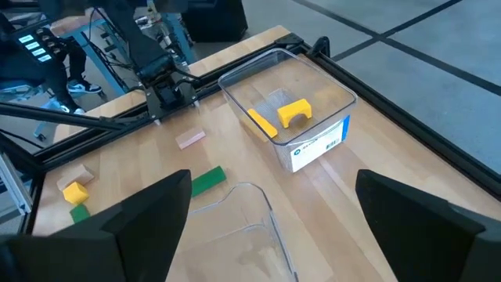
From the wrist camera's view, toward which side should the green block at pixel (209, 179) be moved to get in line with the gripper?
right
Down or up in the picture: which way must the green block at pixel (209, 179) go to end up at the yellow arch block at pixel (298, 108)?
up
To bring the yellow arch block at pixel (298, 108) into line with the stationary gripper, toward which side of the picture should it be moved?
left
